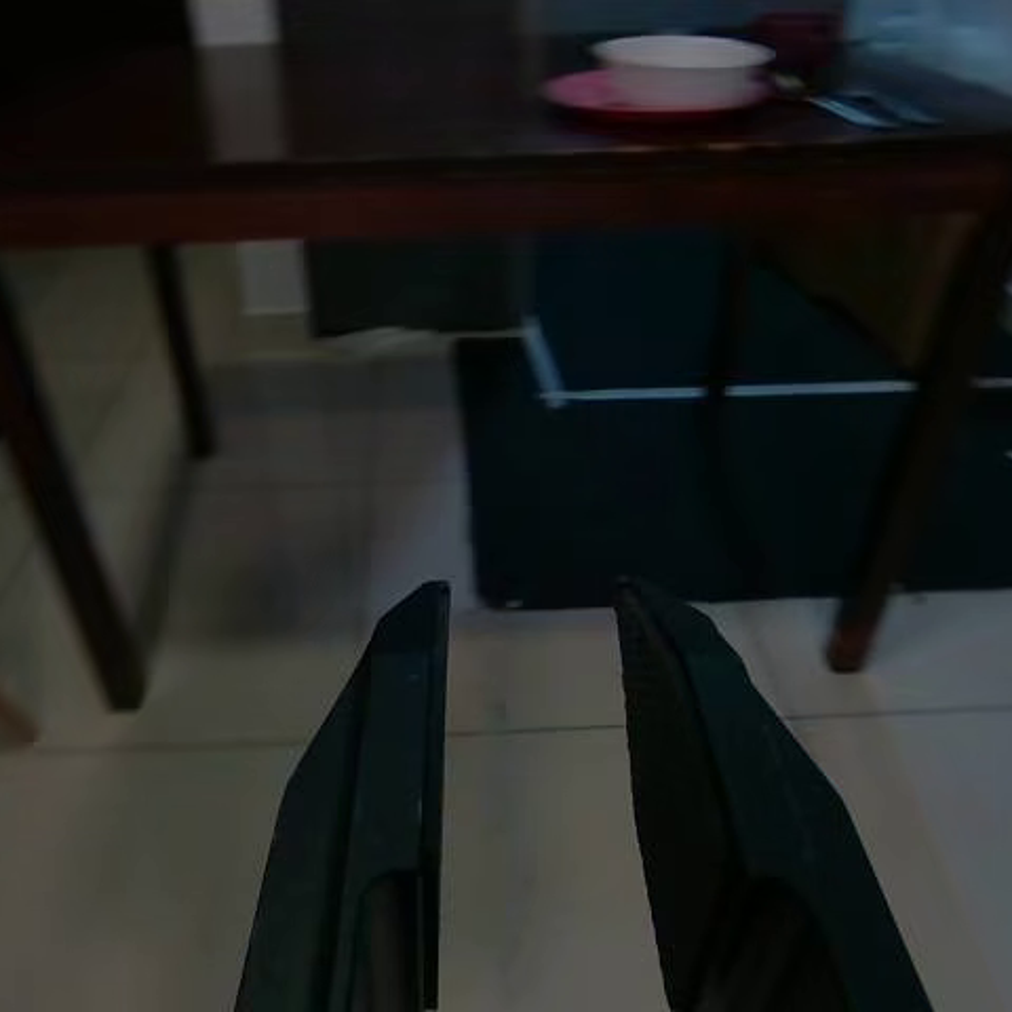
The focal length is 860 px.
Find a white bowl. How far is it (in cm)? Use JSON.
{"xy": [660, 72], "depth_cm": 76.1}
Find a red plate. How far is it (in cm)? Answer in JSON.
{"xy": [587, 93], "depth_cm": 82.0}
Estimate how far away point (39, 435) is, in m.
0.838
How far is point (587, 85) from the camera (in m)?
0.842
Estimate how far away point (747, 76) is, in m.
0.760
